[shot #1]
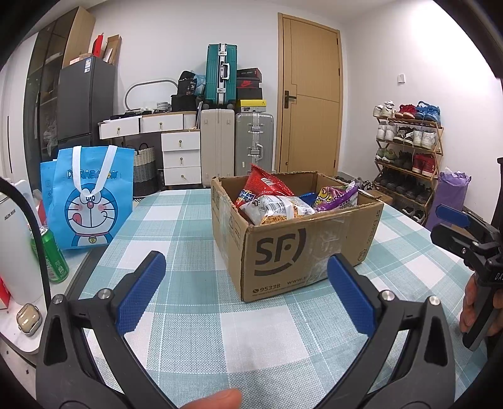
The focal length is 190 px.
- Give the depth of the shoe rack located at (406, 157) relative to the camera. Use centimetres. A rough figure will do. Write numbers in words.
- one hundred sixty-one centimetres
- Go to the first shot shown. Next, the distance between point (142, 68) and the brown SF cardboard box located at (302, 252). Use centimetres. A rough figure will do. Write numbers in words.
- two hundred seventy-three centimetres
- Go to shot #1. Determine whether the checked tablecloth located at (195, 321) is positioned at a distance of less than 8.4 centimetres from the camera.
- no
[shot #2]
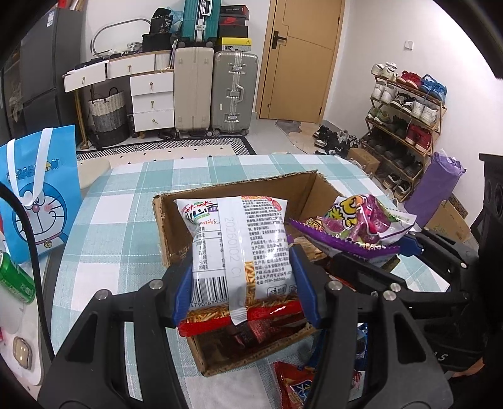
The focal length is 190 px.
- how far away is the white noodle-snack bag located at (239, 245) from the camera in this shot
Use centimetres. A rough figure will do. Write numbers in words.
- eleven centimetres
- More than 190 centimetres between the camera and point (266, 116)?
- yes
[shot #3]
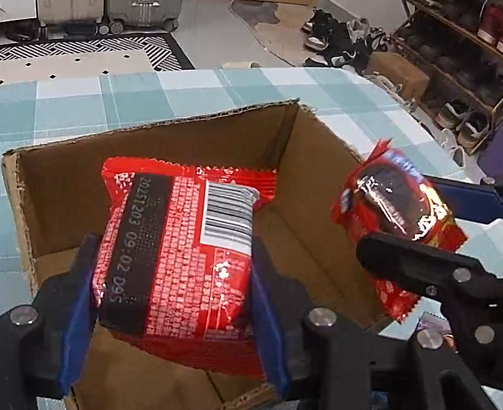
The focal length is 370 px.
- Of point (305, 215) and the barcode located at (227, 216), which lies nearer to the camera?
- the barcode located at (227, 216)
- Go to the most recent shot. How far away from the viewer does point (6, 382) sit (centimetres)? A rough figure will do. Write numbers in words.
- five centimetres
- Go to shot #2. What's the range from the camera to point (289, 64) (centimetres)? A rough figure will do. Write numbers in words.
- two hundred fourteen centimetres
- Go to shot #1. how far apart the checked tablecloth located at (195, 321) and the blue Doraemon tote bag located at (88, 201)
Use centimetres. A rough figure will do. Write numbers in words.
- forty-seven centimetres
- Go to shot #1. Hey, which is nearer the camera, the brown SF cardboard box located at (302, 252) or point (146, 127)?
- the brown SF cardboard box located at (302, 252)
